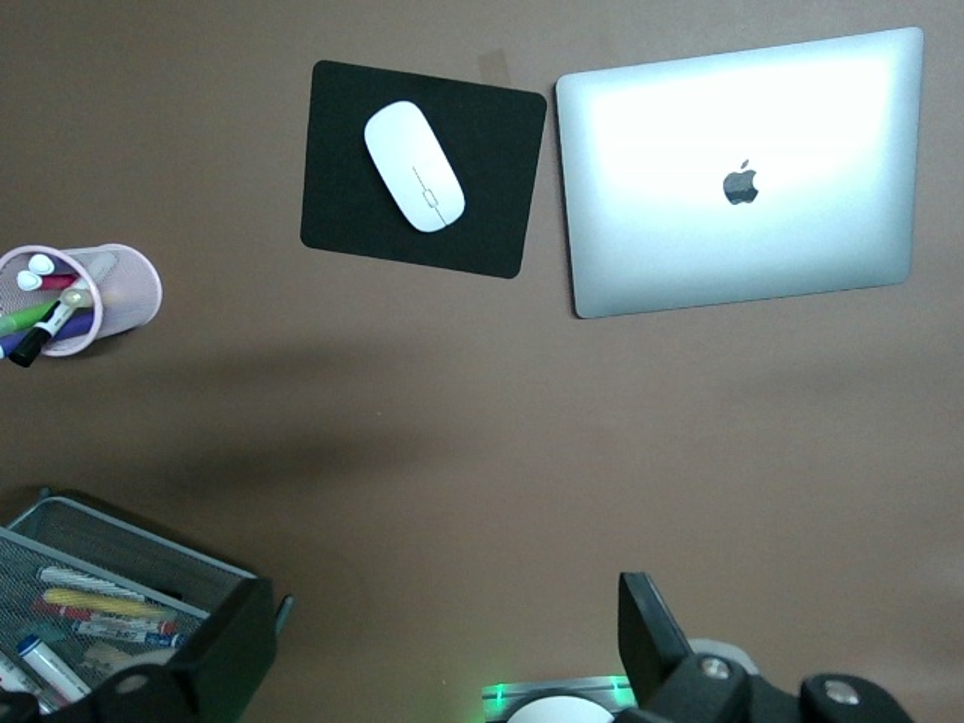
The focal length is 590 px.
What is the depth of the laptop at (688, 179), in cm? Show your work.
Real span ≈ 30.3 cm
Edge pixels: (565, 194), (915, 154)
Span in pixels = √((915 − 565)² + (194 − 154)²) = 352 px
Depth = focal length × real span / span in pixels = 590 × 30.3 / 352 = 50.8 cm
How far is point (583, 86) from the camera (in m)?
0.494
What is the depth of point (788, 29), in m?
0.483
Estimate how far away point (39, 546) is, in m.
0.466
